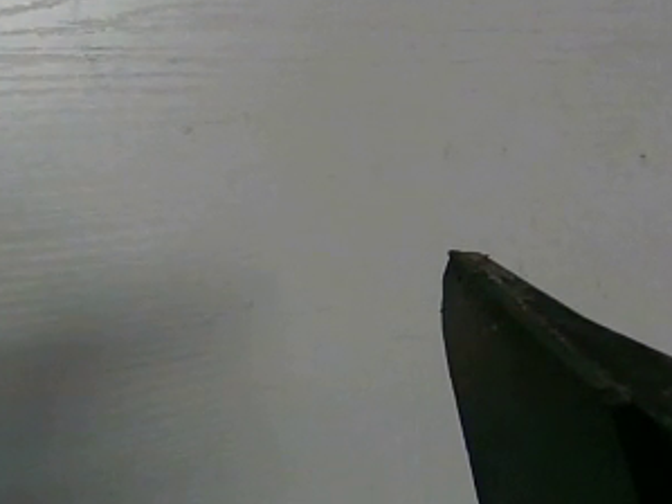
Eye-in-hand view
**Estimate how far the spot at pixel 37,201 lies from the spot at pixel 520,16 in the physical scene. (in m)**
0.17

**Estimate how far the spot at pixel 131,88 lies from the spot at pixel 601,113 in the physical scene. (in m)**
0.18

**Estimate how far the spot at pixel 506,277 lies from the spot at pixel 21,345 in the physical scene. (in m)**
0.14

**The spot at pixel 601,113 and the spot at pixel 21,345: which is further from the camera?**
spot at pixel 601,113

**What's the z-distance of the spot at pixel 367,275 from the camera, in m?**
0.28

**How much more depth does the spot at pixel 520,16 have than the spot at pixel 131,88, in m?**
0.07

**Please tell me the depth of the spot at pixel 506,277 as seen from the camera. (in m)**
0.13

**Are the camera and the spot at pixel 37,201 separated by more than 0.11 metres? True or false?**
True

